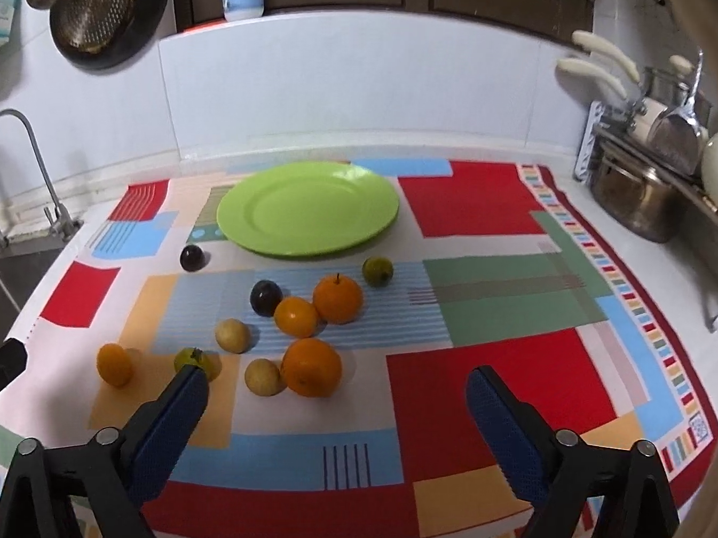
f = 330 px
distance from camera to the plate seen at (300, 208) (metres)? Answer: 0.398 metres
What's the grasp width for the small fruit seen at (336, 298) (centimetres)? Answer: 3.8 centimetres
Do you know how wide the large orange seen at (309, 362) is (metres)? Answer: 0.039 metres
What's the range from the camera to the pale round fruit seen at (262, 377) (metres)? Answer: 0.208 metres
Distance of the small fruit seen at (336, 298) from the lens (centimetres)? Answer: 24.9 centimetres
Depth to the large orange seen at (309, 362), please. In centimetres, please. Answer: 19.9 centimetres
